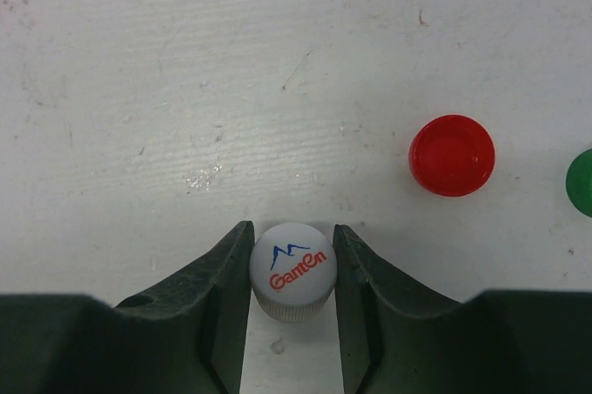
If one person said the red cap at [451, 152] is left of the white Ganten cap at [292, 258] and another said the white Ganten cap at [292, 258] is left of the red cap at [451, 152], which claim would be wrong, the first claim or the second claim? Return JSON. -> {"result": "the first claim"}
Suppose the red cap at [451, 152] was accidentally set down in the white Ganten cap at [292, 258]'s spot. To return it, should it go right or left in this view? Return JSON. -> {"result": "right"}
